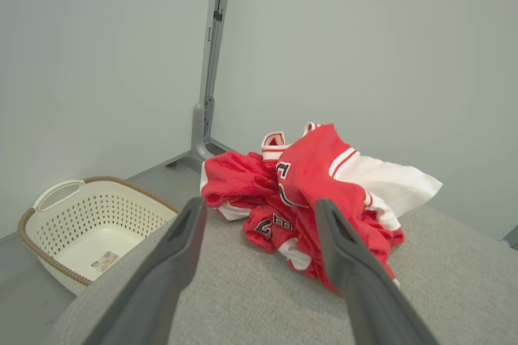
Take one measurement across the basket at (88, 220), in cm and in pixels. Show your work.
True span ≈ 25.6 cm
Edge pixels: (39, 261), (133, 184)
Span in pixels = √((133 - 39)² + (261 - 184)²) = 122 px
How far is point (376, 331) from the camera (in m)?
0.061
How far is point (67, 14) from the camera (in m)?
0.455
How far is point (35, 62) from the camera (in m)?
0.450
